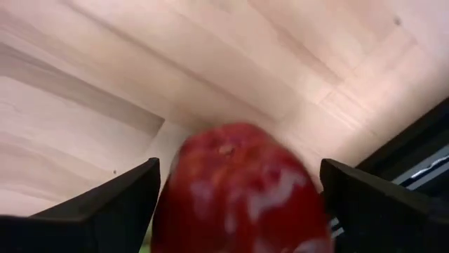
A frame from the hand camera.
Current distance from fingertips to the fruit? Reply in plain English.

3.4 centimeters, roughly.

